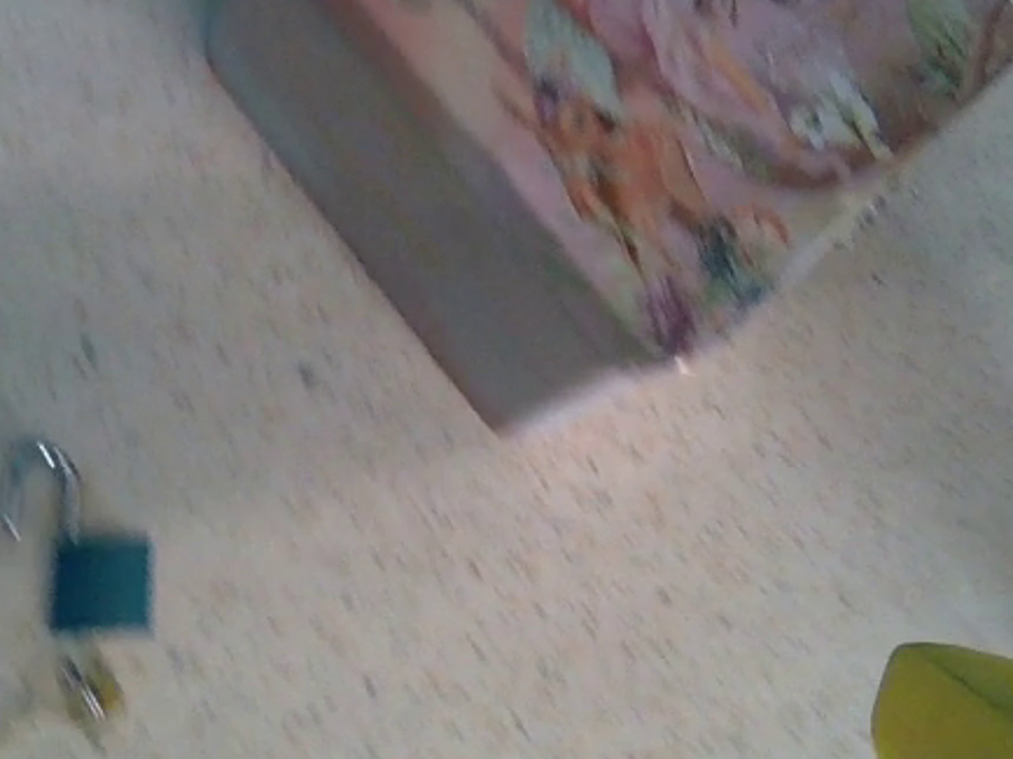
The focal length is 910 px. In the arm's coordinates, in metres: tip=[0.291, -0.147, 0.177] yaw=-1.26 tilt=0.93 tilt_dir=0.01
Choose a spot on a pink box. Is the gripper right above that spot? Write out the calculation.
Pink box: pixel (591, 57)
Spot straight below the gripper: (192, 713)
Offset right in the image ≈ 0.076 m
Offset up in the image ≈ 0.166 m
Image right, in the arm's axes = (cos(yaw), sin(yaw)) = (cos(-1.26), sin(-1.26)) = (0.306, -0.952)
Image up, in the arm's axes = (-sin(yaw), cos(yaw)) = (0.952, 0.306)
Move = offset right × image right + offset up × image up = 0.076 × (0.306, -0.952) + 0.166 × (0.952, 0.306) = (0.181, -0.022) m
Target = tip + move = (0.291, -0.147) + (0.181, -0.022) = (0.472, -0.169) m
Distance to move = √(0.181² + (-0.022)²) = 0.182 m
Lined up (within 0.02 m)? 0.182 ≥ 0.02, so no
